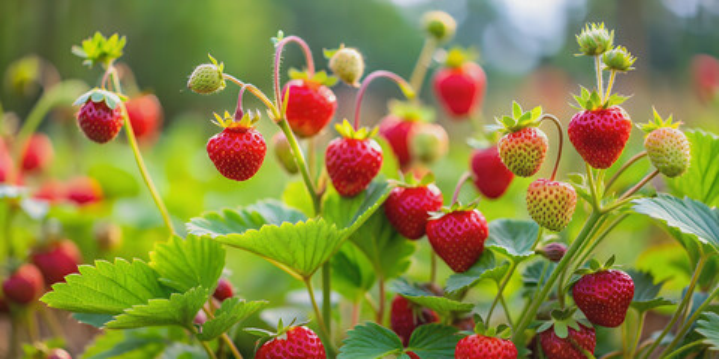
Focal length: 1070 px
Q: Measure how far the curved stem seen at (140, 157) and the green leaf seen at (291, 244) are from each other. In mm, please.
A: 81
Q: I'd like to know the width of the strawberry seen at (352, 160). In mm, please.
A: 23
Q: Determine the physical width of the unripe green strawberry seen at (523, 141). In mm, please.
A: 18
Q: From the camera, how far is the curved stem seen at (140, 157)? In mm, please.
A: 440
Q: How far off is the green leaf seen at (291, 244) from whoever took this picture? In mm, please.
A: 404
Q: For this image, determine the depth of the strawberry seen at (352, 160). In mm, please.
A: 431
